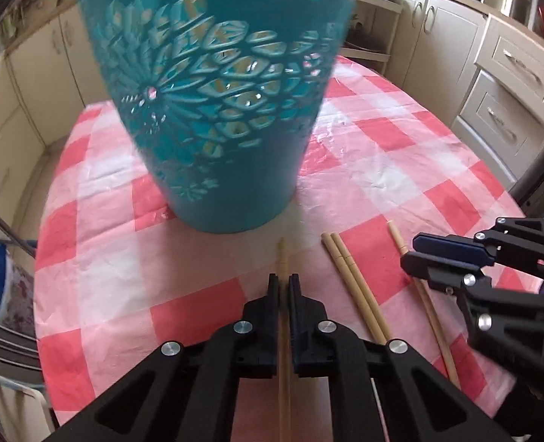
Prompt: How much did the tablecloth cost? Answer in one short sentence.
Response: The photo doesn't show the tablecloth's price, so I can't tell.

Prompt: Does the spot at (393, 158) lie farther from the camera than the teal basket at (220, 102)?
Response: yes

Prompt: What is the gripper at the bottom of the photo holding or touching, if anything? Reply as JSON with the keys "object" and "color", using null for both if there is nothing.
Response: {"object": "thin stick", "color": "tan"}

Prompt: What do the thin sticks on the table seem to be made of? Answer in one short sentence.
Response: They seem to be made of wood.

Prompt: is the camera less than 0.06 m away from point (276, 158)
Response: no

